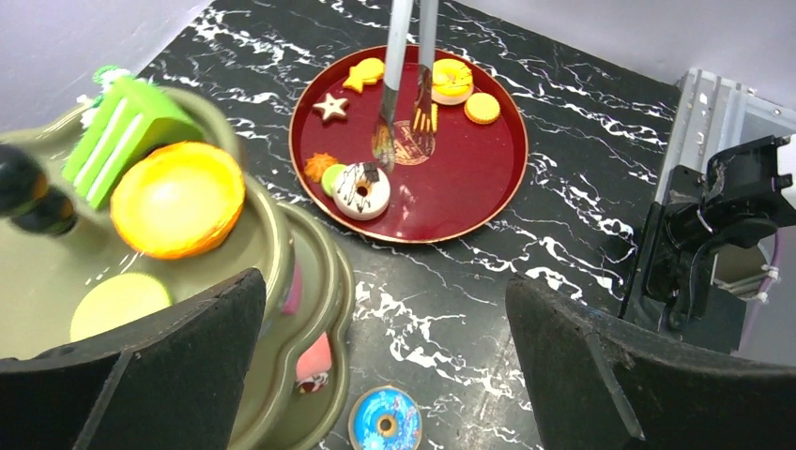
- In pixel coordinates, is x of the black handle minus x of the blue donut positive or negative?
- Negative
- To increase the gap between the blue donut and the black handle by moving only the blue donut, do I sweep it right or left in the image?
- Right
